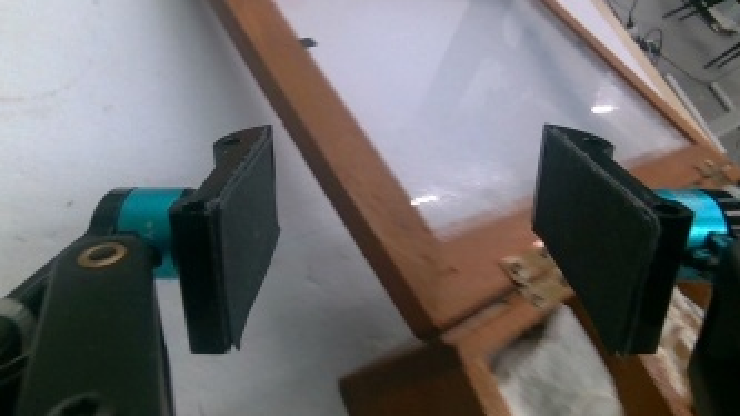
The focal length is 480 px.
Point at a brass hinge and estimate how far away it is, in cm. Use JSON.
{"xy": [532, 272], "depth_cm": 12.9}
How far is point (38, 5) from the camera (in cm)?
15.0
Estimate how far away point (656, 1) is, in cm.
317.1
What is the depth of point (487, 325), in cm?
10.9
